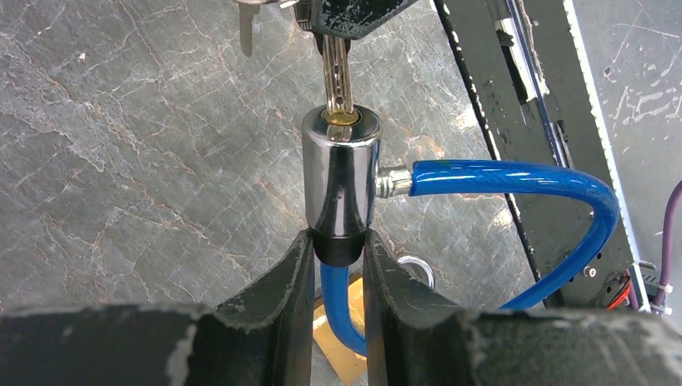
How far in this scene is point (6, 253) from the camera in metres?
0.189

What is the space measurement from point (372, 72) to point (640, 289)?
1.218ft

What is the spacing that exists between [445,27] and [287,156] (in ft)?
0.509

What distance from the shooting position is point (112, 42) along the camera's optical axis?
0.196 m

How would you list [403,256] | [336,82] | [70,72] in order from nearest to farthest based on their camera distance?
[336,82] → [70,72] → [403,256]

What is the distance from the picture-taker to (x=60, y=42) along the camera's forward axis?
0.618 feet

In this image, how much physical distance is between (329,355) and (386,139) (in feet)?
0.507

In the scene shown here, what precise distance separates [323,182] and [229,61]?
0.482 feet

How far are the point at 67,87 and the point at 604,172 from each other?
0.424 metres

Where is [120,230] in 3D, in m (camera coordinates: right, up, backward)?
(-0.126, -0.021, -0.206)

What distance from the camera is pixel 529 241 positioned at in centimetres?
31.6

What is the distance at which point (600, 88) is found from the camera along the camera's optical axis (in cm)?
32.6

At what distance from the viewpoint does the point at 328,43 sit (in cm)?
9.2

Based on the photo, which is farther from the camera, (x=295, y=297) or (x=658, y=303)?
(x=658, y=303)

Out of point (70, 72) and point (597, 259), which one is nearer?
point (70, 72)

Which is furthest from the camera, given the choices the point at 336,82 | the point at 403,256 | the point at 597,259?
the point at 597,259

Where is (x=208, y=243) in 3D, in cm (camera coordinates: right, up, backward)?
(-8.2, -3.2, -22.4)

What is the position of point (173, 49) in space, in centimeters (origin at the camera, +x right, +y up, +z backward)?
(-9.6, 8.2, -20.7)

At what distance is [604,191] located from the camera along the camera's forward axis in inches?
5.72

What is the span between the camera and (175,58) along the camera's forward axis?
208mm

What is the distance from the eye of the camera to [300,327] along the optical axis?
0.104 m

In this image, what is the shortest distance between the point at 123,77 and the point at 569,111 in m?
0.342

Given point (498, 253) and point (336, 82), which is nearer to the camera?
point (336, 82)
